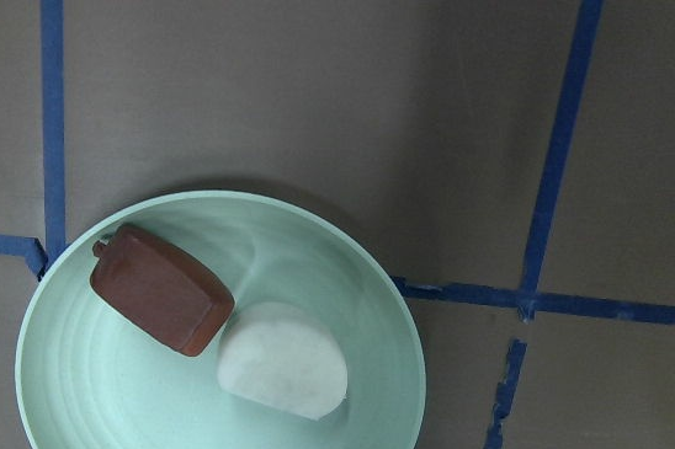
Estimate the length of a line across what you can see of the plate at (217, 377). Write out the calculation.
True size ≈ 19.6 cm
Edges: (16, 377), (424, 377)
Apparent size = 424 - 16 = 408 px
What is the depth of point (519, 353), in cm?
29.6
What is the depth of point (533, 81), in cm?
26.0
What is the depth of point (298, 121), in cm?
26.5
